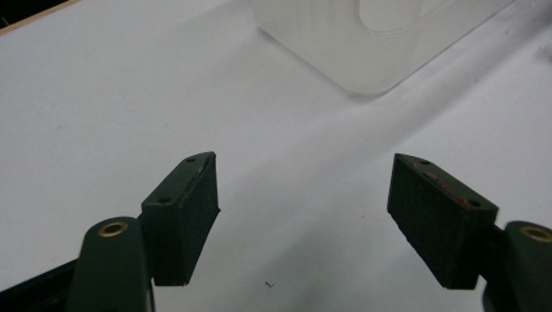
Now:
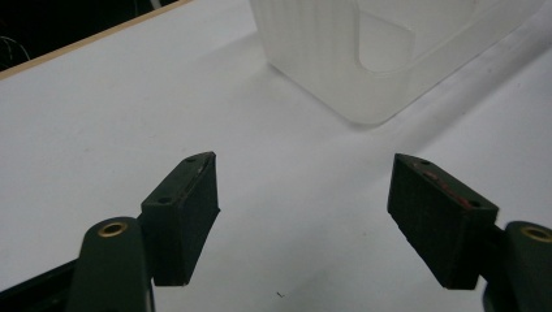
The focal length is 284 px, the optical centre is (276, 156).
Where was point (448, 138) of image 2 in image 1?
[458, 109]
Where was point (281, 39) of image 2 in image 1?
out of view
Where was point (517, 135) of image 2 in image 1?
[535, 105]
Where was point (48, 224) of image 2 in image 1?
[21, 210]
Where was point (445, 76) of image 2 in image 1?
[456, 39]
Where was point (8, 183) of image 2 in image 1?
out of view
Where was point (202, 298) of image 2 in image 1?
[187, 289]
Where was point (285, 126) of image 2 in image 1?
[277, 99]
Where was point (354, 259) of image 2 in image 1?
[352, 245]
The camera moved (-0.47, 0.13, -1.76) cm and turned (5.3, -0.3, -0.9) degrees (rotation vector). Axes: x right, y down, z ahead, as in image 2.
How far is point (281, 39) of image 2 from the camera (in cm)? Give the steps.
In image 1: out of view, so can't triangulate
Estimated depth ~ 20.7 cm
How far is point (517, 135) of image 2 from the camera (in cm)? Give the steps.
In image 1: (535, 105)
Lens distortion: small
Corrected for the turn = (535, 105) rotated by (-5.3, 0.3, 0.9) degrees = (535, 136)
Disparity in x = 535 - 517 = 18 px
Pixels from centre = 535 - 276 = 259 px
Depth = (focal length * move right - pixels from centre * move ahead) / disparity = (284 * (-0.47) - 259 * (-1.76)) / 18 = (-133.48 - (-455.84)) / 18 = 322.36 / 18 = 17.9 cm
